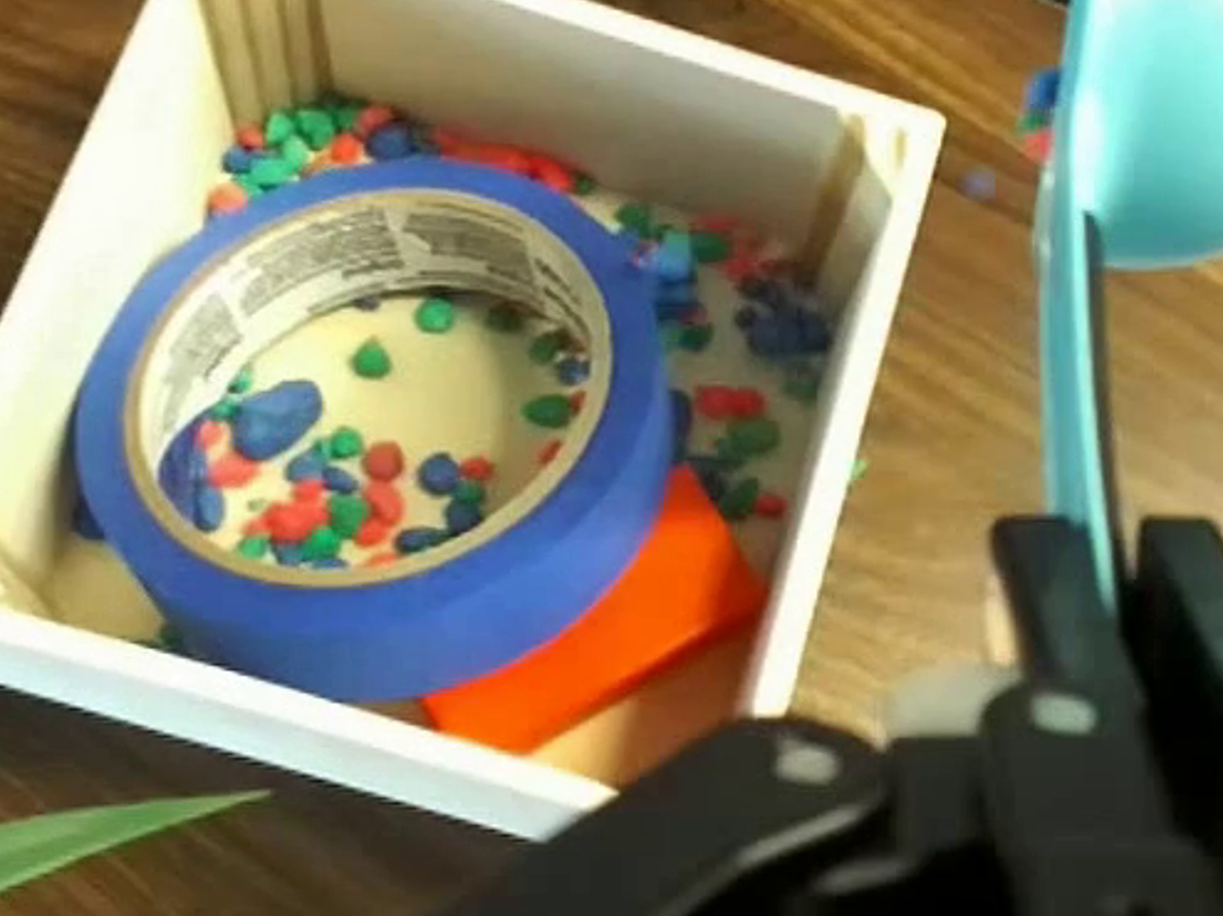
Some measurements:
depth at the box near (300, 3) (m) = 0.318
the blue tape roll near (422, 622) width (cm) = 9.3
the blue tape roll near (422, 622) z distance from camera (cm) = 27.7
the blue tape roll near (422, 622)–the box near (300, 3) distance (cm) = 11.6
